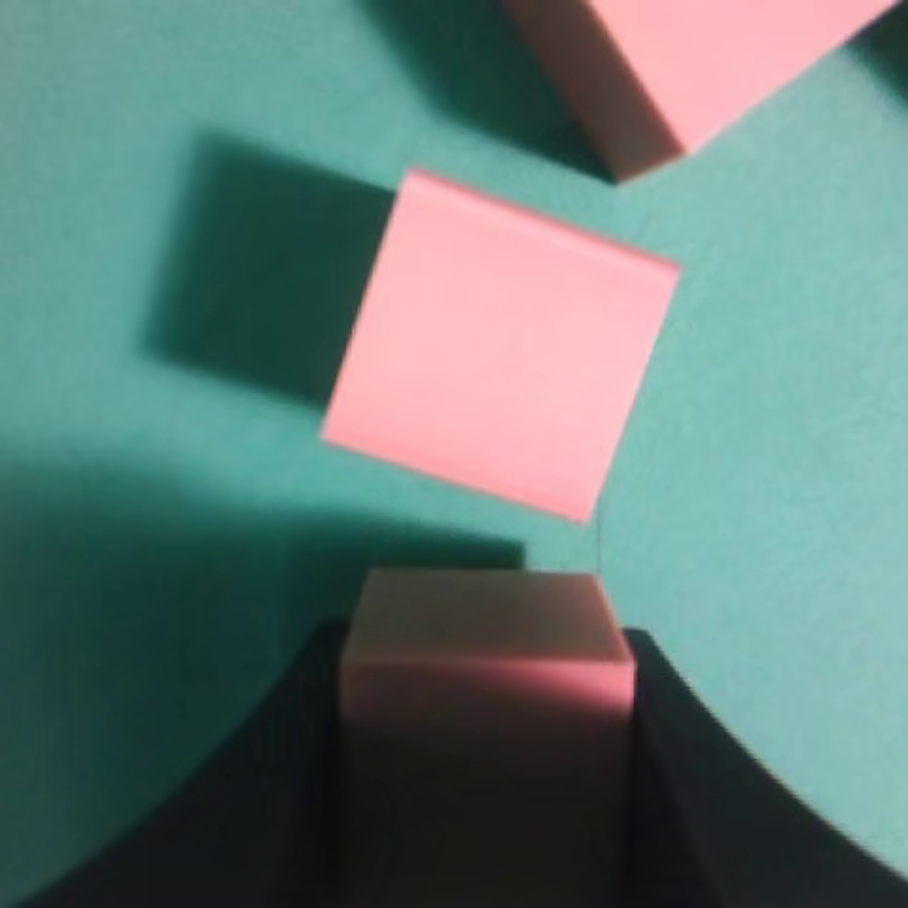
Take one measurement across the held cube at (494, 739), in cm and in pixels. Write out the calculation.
Real span: about 2.9 cm
Edge pixels: (340, 737), (629, 742)
Span in pixels = sqrt((629 - 340)^2 + (742 - 737)^2) = 289 px
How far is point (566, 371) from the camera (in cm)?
9.7
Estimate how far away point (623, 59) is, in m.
0.097
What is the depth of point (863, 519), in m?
0.138
